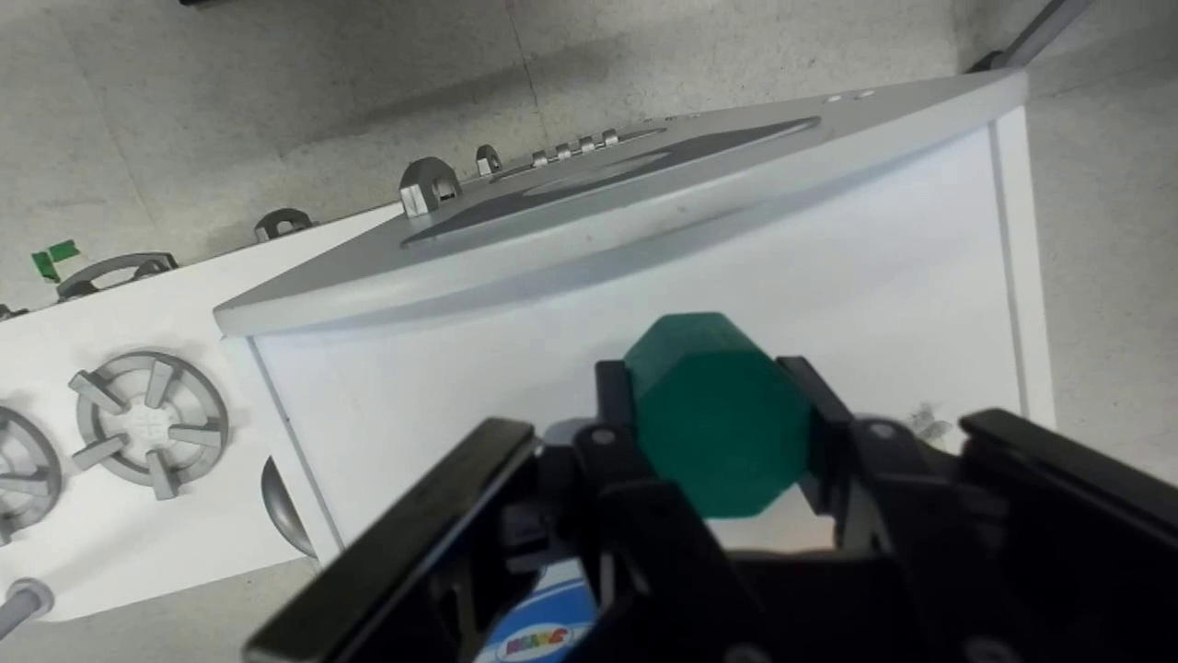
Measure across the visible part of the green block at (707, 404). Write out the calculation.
Real size ≈ 4.9 cm
Edges: (640, 338), (790, 487)
Apparent size = √((790 - 640)² + (487 - 338)²) = 211 px
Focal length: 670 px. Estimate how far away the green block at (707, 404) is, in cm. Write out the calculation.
Depth = focal length × real size / apparent size = 670 × 4.9 / 211 = 15.6 cm
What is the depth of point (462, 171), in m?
1.015
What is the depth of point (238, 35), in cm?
94.9
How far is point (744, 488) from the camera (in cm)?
14.9
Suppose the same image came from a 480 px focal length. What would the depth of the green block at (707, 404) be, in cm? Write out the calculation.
Depth = focal length × real size / apparent size = 480 × 4.9 / 211 = 11.1 cm
